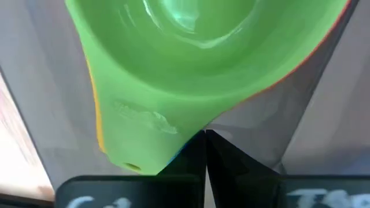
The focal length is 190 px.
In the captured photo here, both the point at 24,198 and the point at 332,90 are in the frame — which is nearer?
the point at 332,90

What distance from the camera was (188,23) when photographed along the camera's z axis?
4.34 inches

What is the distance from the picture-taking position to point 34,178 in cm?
23.0

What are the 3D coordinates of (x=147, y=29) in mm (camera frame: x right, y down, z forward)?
(-23, -45, 109)

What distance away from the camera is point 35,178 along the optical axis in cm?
23.0

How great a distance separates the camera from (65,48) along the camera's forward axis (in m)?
0.14

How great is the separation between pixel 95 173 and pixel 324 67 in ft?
0.76

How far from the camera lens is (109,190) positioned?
0.04 meters

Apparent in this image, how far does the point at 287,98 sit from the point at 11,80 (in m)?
0.22

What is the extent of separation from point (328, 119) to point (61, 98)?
0.21 meters

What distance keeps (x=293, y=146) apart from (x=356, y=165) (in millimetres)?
51

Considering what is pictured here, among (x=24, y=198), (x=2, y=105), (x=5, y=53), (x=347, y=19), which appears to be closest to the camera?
(x=347, y=19)

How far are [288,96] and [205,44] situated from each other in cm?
6.8

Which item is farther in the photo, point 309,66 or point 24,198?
point 24,198

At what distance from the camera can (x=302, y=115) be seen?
0.14m

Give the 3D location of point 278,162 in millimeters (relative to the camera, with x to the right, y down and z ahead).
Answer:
(78, 49, 160)

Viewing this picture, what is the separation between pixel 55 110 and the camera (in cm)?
17.0

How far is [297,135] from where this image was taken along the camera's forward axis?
0.14m

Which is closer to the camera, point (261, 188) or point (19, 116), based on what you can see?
point (261, 188)

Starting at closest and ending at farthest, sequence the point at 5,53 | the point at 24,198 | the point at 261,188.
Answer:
the point at 261,188
the point at 5,53
the point at 24,198

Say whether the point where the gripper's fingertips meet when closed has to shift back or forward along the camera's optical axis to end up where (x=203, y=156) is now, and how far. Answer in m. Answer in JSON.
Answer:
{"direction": "back", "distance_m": 0.036}

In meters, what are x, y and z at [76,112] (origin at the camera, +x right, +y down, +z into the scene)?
(-0.099, 0.006, 0.167)

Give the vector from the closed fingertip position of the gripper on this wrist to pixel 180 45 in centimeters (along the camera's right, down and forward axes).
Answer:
(-1.4, -5.6, 0.5)

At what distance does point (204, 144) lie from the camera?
0.09 meters

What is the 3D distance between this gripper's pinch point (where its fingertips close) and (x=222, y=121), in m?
0.04

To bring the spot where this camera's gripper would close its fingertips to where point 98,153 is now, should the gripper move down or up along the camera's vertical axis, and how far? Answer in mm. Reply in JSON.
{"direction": "down", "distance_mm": 29}
